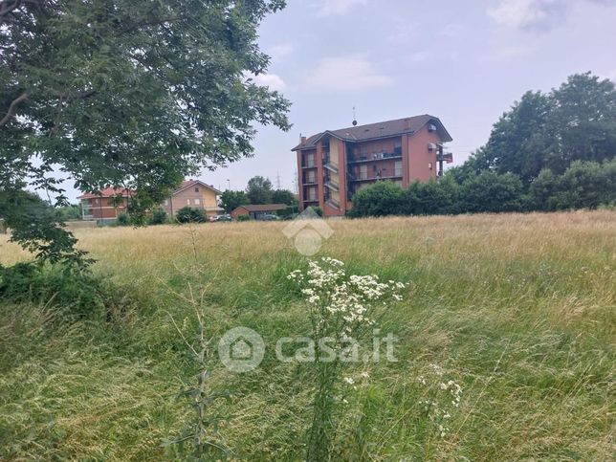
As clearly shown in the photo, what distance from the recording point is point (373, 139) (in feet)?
133

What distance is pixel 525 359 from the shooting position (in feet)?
8.81

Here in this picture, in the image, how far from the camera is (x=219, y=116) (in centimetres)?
341

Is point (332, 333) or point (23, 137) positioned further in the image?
point (23, 137)

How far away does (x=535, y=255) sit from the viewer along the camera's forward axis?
5492 millimetres

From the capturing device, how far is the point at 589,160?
32906mm

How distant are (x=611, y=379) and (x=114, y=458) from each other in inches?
126

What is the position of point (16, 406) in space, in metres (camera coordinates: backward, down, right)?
(-2.02, 1.00, -1.67)

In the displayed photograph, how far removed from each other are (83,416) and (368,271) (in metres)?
3.68

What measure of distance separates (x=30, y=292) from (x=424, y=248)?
19.7 feet

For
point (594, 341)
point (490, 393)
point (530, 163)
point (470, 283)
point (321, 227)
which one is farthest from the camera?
point (530, 163)

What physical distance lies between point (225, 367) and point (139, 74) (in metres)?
2.51

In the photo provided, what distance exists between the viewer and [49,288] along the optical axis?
3.76 metres

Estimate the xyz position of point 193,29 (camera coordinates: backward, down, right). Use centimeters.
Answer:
(-327, -188, -106)

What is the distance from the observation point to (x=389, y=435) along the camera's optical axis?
1.89m

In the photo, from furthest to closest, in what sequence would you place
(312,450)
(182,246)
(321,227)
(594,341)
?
(321,227) → (182,246) → (594,341) → (312,450)

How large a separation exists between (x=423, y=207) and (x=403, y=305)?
2797cm

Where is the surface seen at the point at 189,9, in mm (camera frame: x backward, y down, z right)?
(-3141, -1984, -1056)

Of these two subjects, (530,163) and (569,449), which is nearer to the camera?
(569,449)

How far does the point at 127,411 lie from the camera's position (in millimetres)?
2119

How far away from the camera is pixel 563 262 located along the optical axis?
5066mm

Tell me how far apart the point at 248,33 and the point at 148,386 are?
10.8ft

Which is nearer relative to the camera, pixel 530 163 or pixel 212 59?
pixel 212 59
